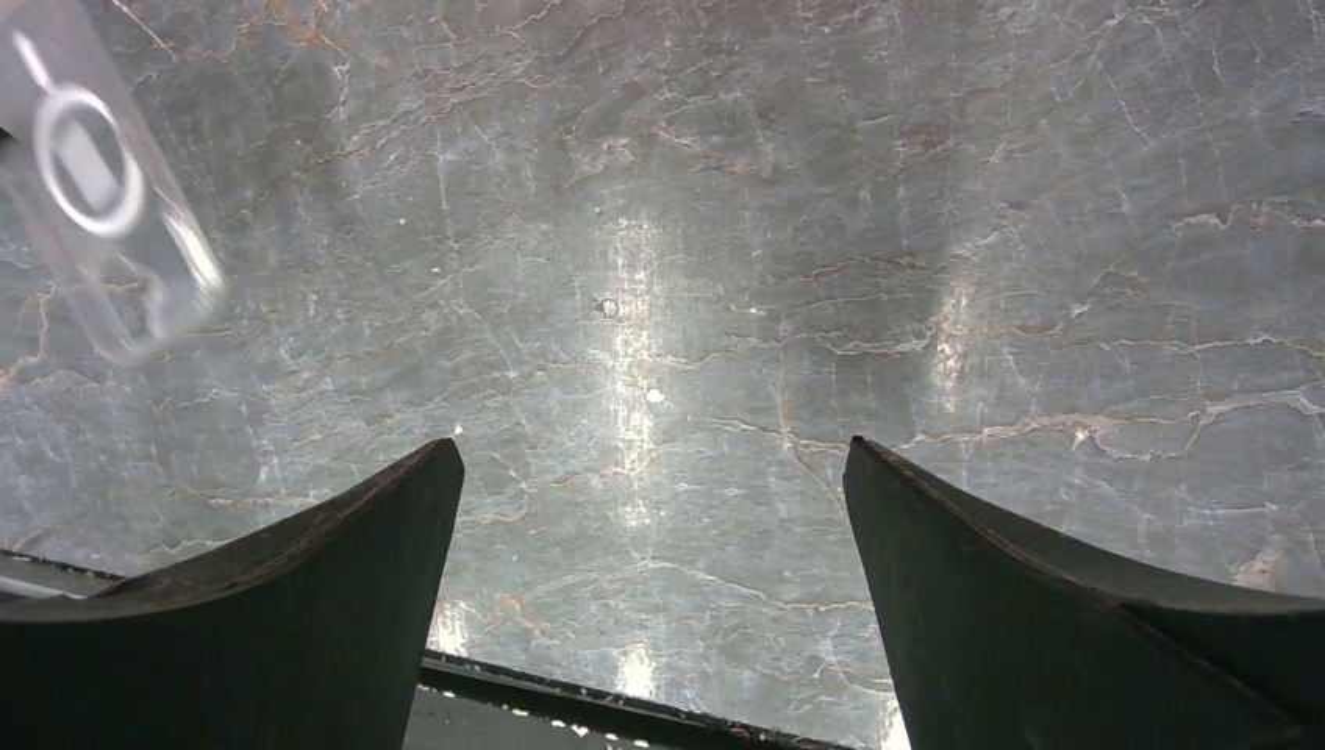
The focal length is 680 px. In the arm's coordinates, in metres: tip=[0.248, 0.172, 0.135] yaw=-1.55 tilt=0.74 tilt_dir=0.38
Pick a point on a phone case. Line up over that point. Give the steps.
Phone case: pixel (94, 188)
Going straight down, the gripper lands at: (749, 359)
Gap right in the image ≈ -0.343 m
Gap up in the image ≈ 0.075 m
Image right, in the arm's axes = (cos(yaw), sin(yaw)) = (cos(-1.55), sin(-1.55)) = (0.021, -1.000)
Image up, in the arm's axes = (-sin(yaw), cos(yaw)) = (1.000, 0.021)
Move = gap right × image right + gap up × image up = -0.343 × (0.021, -1.000) + 0.075 × (1.000, 0.021) = (0.068, 0.345) m
New position = tip + move = (0.248, 0.172) + (0.068, 0.345) = (0.316, 0.517) m
Length of the move = √(0.068² + 0.345²) = 0.352 m
Lined up already (within 0.02 m)? 0.352 ≥ 0.02, so no
